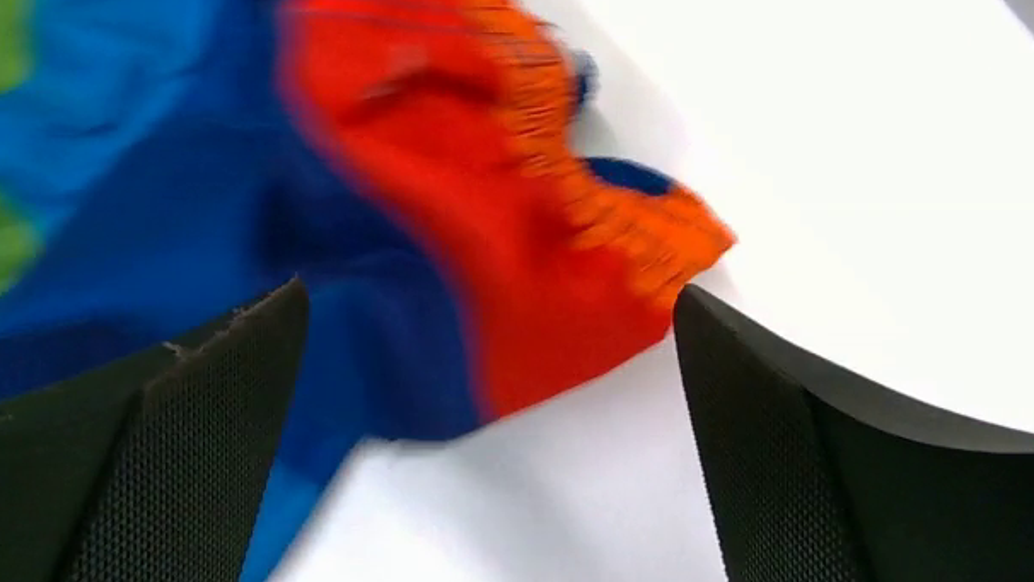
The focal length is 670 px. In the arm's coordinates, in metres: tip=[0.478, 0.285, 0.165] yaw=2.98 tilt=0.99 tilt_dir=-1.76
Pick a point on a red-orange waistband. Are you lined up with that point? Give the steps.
Red-orange waistband: at (540, 123)
Going straight down, the gripper lands at: (488, 295)
Gap right in the image ≈ 0.016 m
Gap up in the image ≈ 0.057 m
Image right, in the arm's axes = (cos(yaw), sin(yaw)) = (cos(2.98), sin(2.98)) = (-0.987, 0.161)
Image up, in the arm's axes = (-sin(yaw), cos(yaw)) = (-0.161, -0.987)
Move = gap right × image right + gap up × image up = 0.016 × (-0.987, 0.161) + 0.057 × (-0.161, -0.987) = (-0.025, -0.054) m
Target = tip + move = (0.478, 0.285) + (-0.025, -0.054) = (0.453, 0.231) m
Distance to move = √((-0.025)² + (-0.054)²) = 0.060 m
Lined up (within 0.02 m)? 0.060 ≥ 0.02, so no
